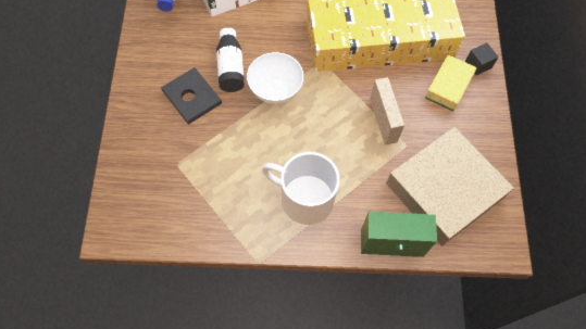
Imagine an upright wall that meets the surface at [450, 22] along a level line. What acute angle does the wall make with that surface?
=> 90 degrees
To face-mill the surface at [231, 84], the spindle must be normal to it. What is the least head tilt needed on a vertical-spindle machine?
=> 89 degrees
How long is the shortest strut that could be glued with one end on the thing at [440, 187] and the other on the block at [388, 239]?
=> 0.8 cm
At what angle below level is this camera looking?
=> 65 degrees
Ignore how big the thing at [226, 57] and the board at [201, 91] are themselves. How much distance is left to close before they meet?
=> 1.0 cm
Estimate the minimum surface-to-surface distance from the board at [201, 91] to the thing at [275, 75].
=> 5.8 cm
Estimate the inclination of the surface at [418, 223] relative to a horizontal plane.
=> 0 degrees
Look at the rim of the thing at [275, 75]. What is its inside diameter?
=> 9.4 cm
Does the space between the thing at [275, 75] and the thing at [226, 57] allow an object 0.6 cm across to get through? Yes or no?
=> yes
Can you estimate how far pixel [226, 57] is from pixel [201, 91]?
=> 7.5 cm
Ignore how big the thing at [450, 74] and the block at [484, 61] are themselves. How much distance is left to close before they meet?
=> 0.9 cm
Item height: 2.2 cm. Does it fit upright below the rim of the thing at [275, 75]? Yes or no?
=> yes
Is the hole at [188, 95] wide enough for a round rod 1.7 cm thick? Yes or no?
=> yes
